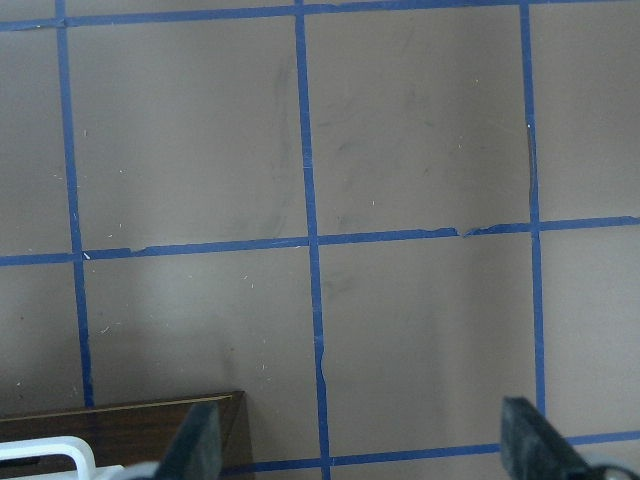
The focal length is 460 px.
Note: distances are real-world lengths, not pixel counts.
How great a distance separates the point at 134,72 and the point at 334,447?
44.3 centimetres

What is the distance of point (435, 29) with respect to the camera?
47.9 centimetres

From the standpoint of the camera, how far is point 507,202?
1.611 feet

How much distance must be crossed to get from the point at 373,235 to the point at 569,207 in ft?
0.694

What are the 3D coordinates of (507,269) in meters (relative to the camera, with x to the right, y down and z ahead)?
(0.199, 0.029, 0.495)

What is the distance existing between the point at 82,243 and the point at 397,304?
0.333m

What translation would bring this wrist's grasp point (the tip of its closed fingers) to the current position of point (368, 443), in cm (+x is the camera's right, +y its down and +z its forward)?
(3.9, 15.9, 33.9)

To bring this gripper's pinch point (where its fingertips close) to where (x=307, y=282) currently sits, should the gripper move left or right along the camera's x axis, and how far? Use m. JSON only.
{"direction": "left", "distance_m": 0.026}

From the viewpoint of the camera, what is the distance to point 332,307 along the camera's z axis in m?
0.490

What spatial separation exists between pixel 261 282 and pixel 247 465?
7.74 inches

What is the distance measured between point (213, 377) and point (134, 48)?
348 mm

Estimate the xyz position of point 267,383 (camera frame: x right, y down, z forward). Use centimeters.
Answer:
(-5.7, 15.0, 49.2)

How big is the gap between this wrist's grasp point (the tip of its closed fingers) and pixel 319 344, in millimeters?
336

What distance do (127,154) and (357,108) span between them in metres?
0.241

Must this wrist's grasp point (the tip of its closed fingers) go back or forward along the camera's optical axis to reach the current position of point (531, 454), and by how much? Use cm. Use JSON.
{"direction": "back", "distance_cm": 3.7}

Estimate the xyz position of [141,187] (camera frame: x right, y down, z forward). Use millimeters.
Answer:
(-184, -56, 477)

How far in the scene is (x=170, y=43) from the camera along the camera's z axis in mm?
471

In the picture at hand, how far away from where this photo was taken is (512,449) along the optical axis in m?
0.137

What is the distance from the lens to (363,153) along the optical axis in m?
0.483

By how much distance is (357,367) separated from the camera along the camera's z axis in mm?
495

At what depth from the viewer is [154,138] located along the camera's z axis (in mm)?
475

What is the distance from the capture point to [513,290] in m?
0.496
